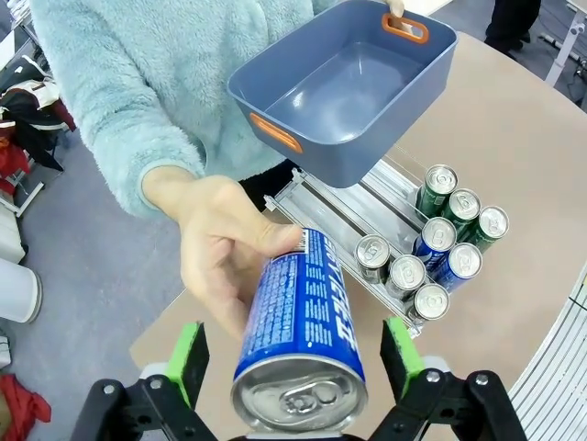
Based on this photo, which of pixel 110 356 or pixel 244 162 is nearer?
pixel 244 162

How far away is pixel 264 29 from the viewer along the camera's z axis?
1.458ft

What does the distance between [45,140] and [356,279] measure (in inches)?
95.82

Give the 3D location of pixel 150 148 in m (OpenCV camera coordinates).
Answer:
(-0.144, -0.075, 0.305)

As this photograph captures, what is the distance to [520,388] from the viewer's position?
0.548 meters

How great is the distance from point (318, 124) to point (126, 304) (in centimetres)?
161.5

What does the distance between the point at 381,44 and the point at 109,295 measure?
1.815 m

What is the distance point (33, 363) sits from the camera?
1567 millimetres

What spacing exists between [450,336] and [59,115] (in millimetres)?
2653

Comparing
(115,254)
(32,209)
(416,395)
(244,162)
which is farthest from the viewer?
(32,209)

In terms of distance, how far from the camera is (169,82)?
1.361 feet

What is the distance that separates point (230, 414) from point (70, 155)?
2.470 meters

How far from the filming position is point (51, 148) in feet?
6.391

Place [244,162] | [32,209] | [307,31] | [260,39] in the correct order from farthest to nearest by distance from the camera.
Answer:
1. [32,209]
2. [244,162]
3. [260,39]
4. [307,31]

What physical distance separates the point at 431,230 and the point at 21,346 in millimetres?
2576

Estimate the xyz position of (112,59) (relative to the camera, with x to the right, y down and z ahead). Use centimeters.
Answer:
(-23.7, -21.3, 34.7)

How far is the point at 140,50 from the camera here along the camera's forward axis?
36.5 cm

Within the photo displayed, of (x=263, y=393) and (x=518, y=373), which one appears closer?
(x=263, y=393)

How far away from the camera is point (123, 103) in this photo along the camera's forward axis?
35.4 cm

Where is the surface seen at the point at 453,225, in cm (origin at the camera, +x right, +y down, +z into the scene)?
(24.7, 0.4, 47.1)

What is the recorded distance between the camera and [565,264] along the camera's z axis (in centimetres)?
50.2

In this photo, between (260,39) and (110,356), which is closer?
(260,39)

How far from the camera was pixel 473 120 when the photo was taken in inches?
25.43
